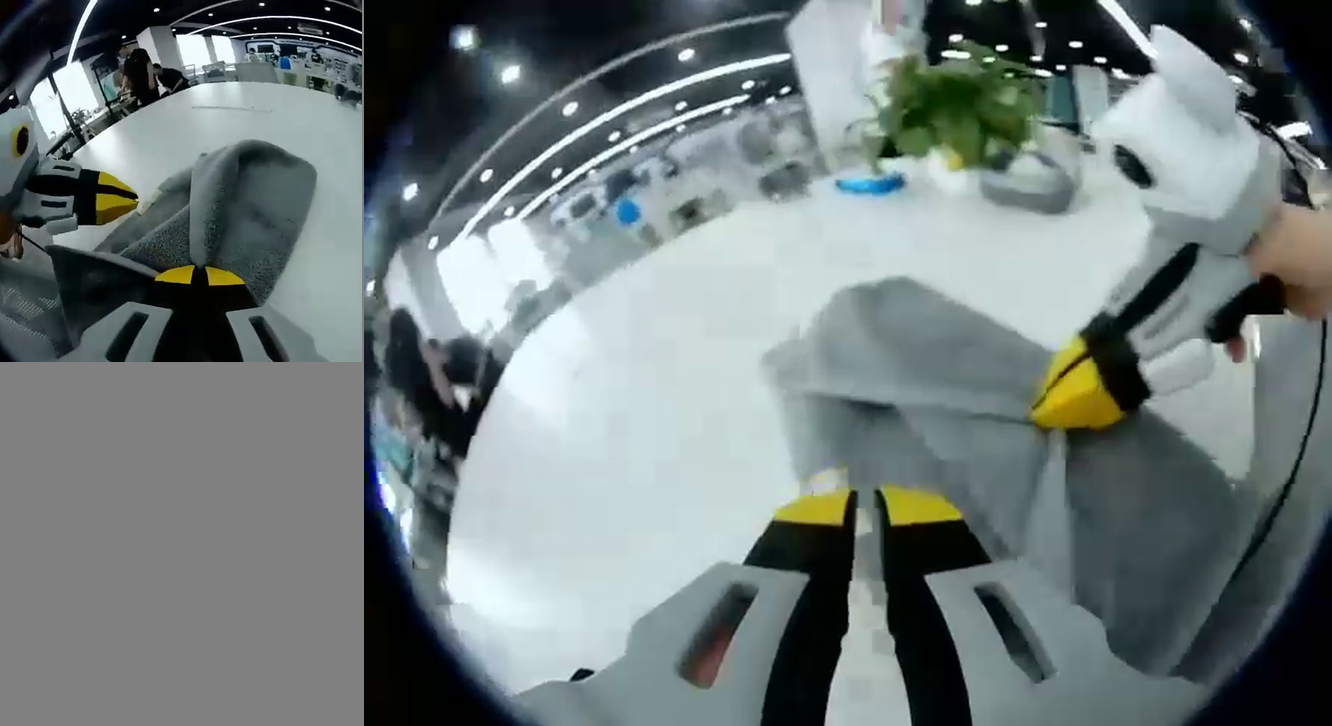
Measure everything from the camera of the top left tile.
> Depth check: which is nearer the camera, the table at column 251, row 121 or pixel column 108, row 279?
Pixel column 108, row 279, by the look of it.
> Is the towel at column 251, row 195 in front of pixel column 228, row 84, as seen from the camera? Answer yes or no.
Yes
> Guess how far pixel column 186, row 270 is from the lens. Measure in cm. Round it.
Somewhere near 9 centimetres.
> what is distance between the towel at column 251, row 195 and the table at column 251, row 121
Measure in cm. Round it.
Somewhere around 26 centimetres.
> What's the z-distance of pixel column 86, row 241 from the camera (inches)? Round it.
Estimated at 8 inches.
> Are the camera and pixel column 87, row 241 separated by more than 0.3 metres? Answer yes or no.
No
